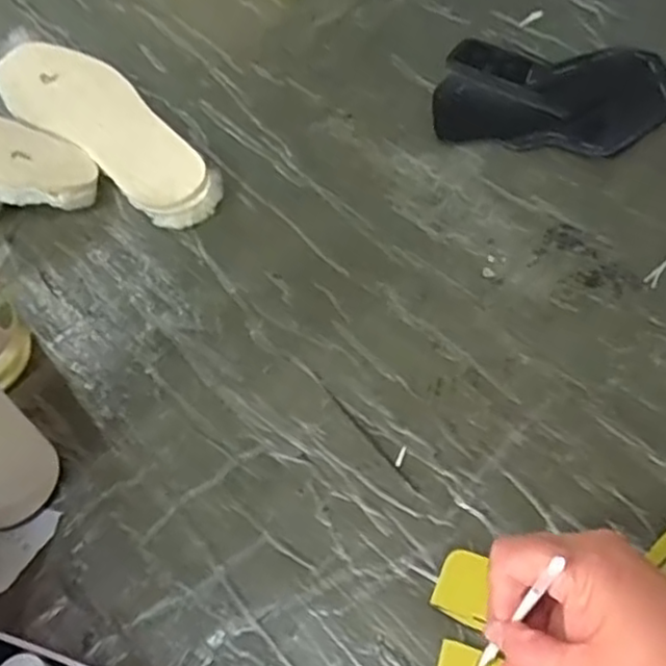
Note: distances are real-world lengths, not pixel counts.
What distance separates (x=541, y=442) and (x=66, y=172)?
40.1cm

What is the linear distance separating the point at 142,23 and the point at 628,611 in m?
0.65

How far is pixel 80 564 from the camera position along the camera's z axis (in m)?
0.43

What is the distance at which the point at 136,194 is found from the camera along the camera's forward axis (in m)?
0.56

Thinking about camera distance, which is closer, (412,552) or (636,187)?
(412,552)

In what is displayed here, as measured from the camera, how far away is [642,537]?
1.344 ft

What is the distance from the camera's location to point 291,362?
49.4cm

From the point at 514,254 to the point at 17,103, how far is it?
1.412 feet

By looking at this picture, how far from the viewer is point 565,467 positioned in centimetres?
43.5

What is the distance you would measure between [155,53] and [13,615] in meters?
0.49

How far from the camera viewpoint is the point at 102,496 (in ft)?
1.48

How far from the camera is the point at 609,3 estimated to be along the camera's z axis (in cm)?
65.6

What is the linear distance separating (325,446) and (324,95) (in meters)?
0.33

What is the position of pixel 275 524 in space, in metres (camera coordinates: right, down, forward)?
(-0.034, 0.114, 0.434)

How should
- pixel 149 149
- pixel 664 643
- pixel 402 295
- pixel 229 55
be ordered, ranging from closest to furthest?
1. pixel 664 643
2. pixel 402 295
3. pixel 149 149
4. pixel 229 55

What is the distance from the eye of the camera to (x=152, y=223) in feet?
1.86

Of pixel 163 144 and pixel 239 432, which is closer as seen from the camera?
pixel 239 432

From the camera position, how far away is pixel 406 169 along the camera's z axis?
0.58 meters

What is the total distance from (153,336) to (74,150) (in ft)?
0.59

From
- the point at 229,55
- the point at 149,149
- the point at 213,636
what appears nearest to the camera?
the point at 213,636

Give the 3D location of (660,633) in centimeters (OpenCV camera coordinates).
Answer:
(13.2, 12.1, 29.4)

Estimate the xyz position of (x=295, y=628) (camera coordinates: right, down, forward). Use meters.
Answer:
(-0.021, 0.162, 0.400)

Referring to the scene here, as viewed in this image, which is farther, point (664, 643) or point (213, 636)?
point (213, 636)
